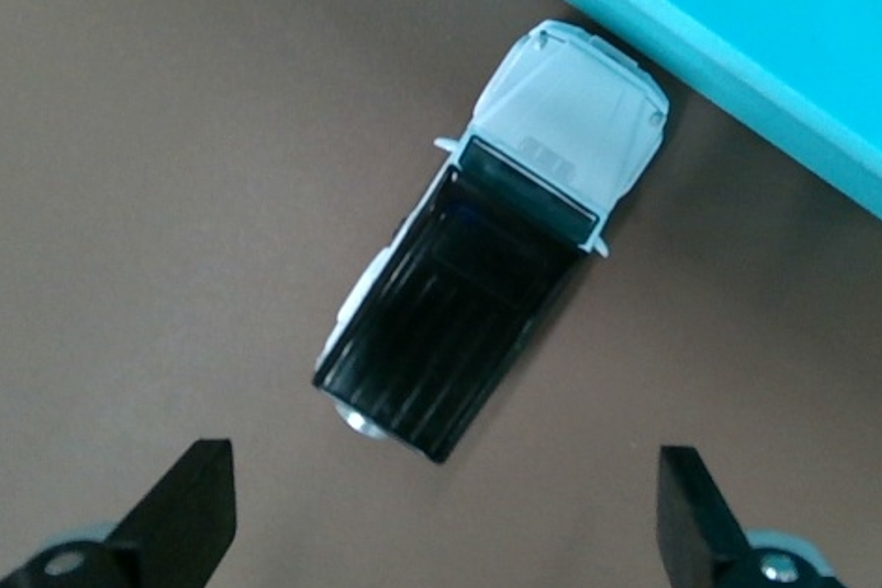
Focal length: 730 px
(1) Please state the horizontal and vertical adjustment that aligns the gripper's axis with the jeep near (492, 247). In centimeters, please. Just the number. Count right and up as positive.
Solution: 0.9, 4.3
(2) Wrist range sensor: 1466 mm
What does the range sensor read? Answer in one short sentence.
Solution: The wrist range sensor reads 1466 mm.
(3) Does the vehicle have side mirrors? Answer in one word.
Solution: Yes
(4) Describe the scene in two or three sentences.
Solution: A toy car with a white hood and a black roof sits on a plain brownish-grey surface, seen from above. Part of a bright turquoise object is at the top right. Two dark gripper fingers show at the bottom corners.
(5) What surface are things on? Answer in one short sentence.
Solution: They are on a plain, smooth brownish-grey surface.
